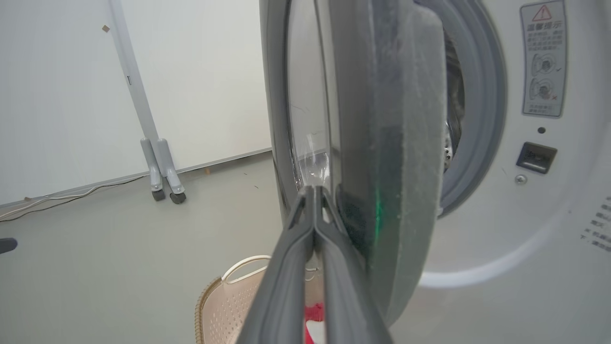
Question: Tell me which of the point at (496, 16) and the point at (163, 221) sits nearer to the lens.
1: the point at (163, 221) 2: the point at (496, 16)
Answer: 2: the point at (496, 16)

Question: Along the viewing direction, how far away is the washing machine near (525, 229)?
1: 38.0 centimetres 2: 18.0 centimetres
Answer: 2: 18.0 centimetres

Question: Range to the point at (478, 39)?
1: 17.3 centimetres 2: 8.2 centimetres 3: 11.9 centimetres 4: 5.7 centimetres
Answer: 1: 17.3 centimetres

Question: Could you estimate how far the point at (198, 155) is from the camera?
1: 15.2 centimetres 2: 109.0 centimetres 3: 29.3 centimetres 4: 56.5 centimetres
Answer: 2: 109.0 centimetres

